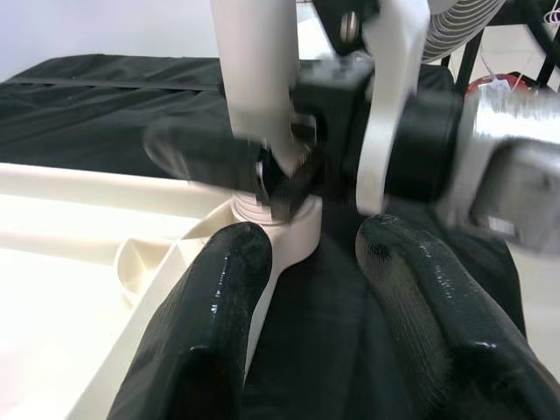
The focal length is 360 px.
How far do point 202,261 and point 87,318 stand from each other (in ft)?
0.566

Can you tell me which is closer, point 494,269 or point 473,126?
point 473,126

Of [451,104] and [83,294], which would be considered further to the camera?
[83,294]

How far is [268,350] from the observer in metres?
0.193

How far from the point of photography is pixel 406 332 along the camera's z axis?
6.6 centimetres

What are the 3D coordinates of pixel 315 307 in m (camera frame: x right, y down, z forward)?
(0.019, 0.060, 0.212)

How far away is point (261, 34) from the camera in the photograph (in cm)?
13.9

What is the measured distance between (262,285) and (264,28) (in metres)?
0.104

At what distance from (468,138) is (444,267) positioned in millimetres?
66

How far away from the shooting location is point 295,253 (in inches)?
9.01

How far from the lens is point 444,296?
0.062 metres

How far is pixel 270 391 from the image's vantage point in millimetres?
176

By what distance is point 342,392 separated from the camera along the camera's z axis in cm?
17.2

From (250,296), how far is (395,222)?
40 millimetres

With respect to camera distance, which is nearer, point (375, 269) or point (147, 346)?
point (147, 346)

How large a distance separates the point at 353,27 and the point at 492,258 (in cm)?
20.1

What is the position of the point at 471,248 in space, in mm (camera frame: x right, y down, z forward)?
(133, 29, 248)

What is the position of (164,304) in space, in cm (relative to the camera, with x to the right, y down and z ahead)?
(-2.4, 1.9, 6.8)

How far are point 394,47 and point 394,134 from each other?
0.028m

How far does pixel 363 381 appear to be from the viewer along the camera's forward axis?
17.5cm

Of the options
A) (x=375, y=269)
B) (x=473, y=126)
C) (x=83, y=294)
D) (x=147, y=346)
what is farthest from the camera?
(x=83, y=294)

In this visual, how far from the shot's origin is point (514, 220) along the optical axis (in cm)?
11.7

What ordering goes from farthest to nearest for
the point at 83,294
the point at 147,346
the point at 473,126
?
the point at 83,294 > the point at 473,126 > the point at 147,346
